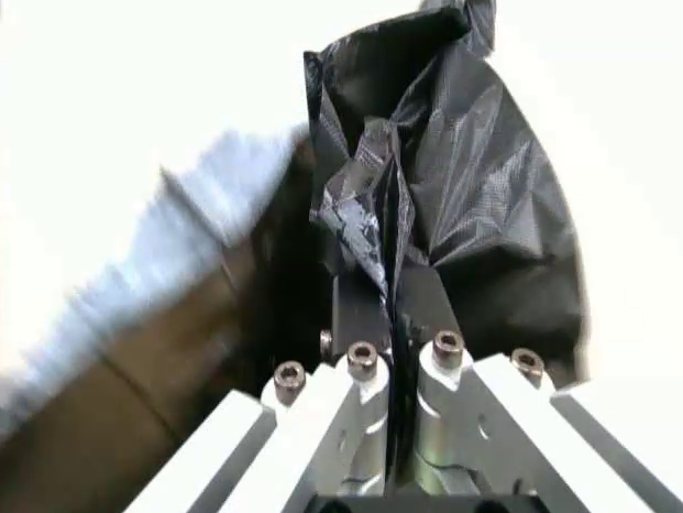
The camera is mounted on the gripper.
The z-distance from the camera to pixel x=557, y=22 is 11.0 inches.
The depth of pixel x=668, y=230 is 10.3 inches.
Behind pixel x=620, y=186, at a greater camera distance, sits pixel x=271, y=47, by 3.9 inches.
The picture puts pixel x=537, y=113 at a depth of 11.3 inches.
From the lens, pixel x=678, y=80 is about 10.0 inches away.
